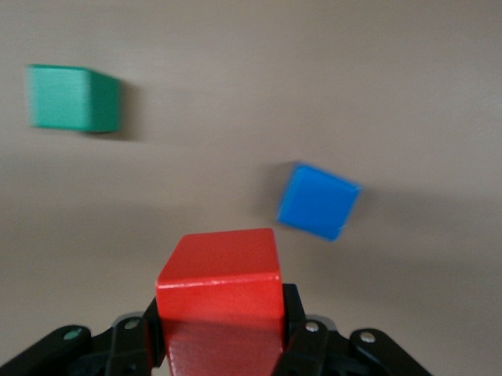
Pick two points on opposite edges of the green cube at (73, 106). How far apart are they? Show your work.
True span: about 4.9 cm
Endpoints: (72, 130), (76, 67)
Span in pixels = sqrt((76 - 72)^2 + (130 - 67)^2) = 63 px
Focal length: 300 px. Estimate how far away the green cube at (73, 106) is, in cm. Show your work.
Distance = focal length * true span / span in pixels = 300 * 4.9 / 63 = 23.3 cm
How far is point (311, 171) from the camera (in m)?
0.237
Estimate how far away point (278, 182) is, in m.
0.288
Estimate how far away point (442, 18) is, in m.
0.253
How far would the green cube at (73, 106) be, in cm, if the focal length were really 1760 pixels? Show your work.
Distance = focal length * true span / span in pixels = 1760 * 4.9 / 63 = 136.9 cm
